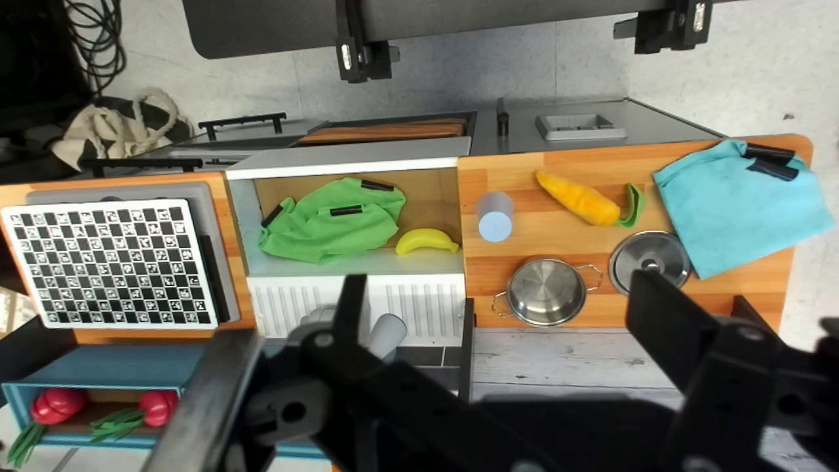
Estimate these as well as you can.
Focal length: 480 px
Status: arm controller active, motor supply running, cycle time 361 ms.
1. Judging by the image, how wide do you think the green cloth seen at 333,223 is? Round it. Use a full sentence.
For the green cloth seen at 333,223, the width is 11 centimeters.
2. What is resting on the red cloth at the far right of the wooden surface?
The cloth is light blue; black strips rest on it.
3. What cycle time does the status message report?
The reported cycle time is 361 ms.
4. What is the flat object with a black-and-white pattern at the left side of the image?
A board of square printed markers
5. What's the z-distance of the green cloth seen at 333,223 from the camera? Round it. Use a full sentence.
The range from the camera to the green cloth seen at 333,223 is 75 centimeters.
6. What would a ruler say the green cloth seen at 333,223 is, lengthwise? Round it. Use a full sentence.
The overall length of the green cloth seen at 333,223 works out to 26 centimeters.
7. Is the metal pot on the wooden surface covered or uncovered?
Uncovered
